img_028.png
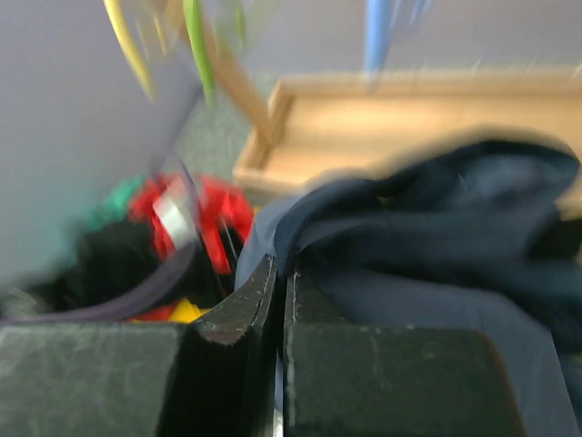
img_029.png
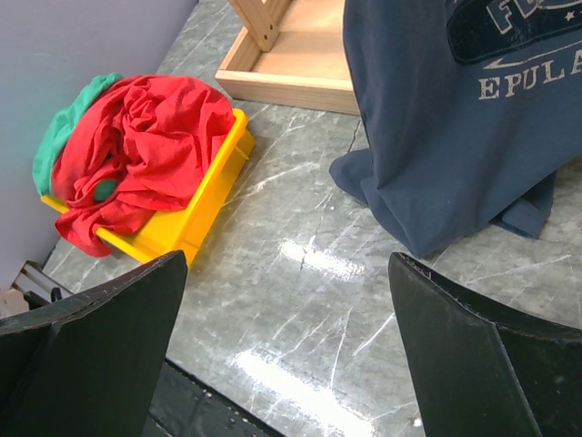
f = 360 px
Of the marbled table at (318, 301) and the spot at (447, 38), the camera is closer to the spot at (447, 38).
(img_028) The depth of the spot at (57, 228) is 69.2 centimeters.
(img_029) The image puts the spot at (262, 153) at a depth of 53.7 centimeters.
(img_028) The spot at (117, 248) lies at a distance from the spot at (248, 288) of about 25.0 centimeters.
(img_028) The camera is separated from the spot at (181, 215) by 40.3 centimeters.
